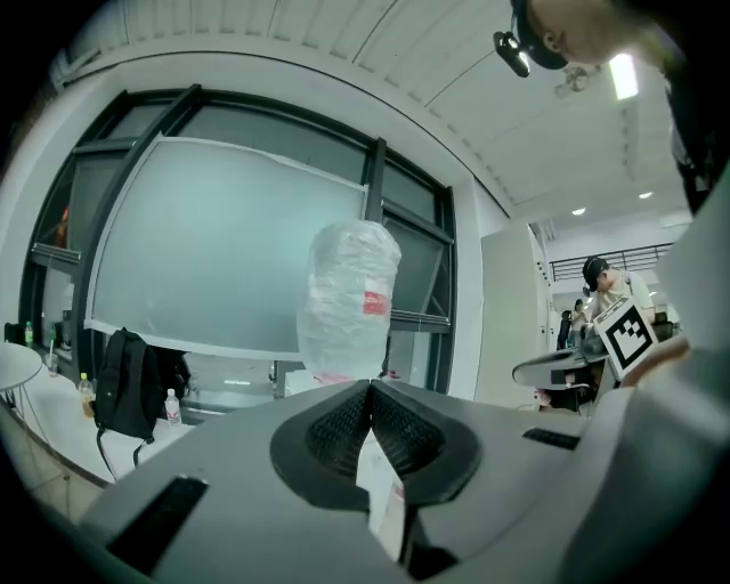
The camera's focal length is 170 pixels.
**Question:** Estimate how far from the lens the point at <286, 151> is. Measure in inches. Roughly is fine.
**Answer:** 38 inches

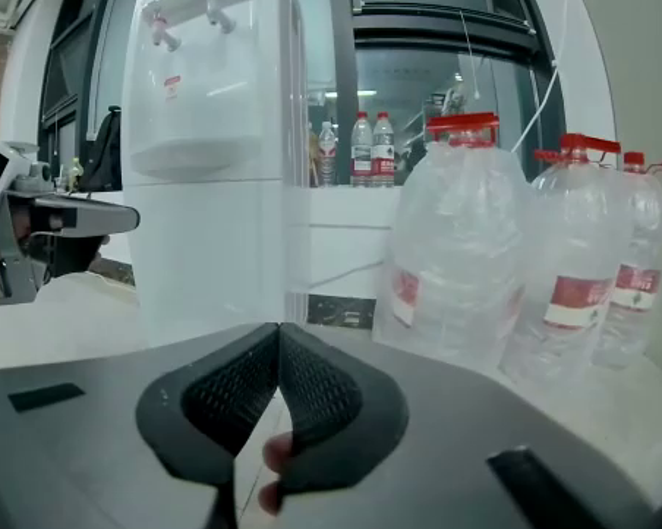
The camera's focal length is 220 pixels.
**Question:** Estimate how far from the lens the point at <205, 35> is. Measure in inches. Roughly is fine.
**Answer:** 8 inches

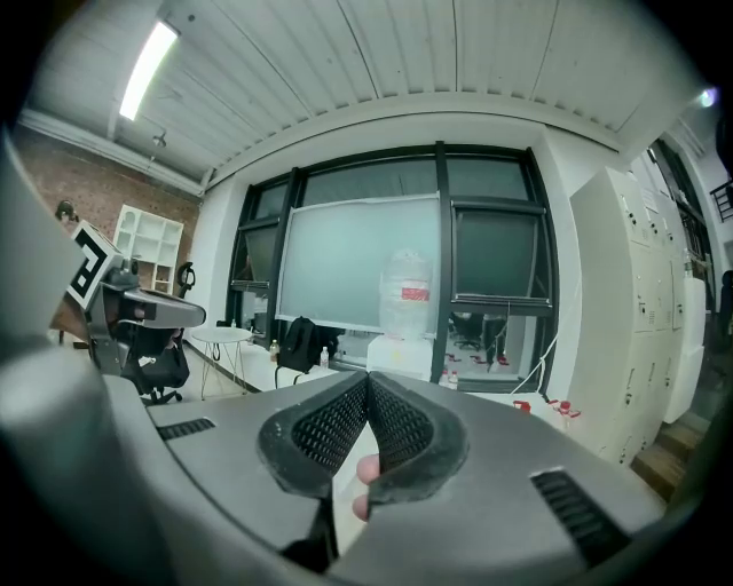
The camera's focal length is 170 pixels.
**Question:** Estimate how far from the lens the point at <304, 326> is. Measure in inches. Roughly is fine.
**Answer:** 59 inches

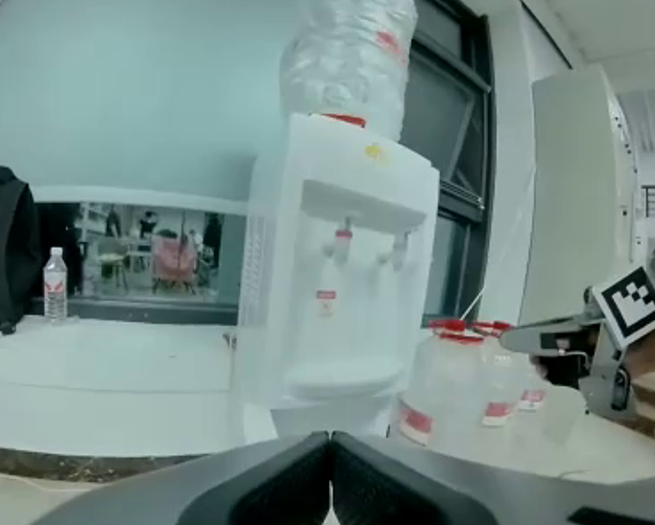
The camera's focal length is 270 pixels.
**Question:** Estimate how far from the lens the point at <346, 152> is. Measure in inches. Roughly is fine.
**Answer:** 15 inches

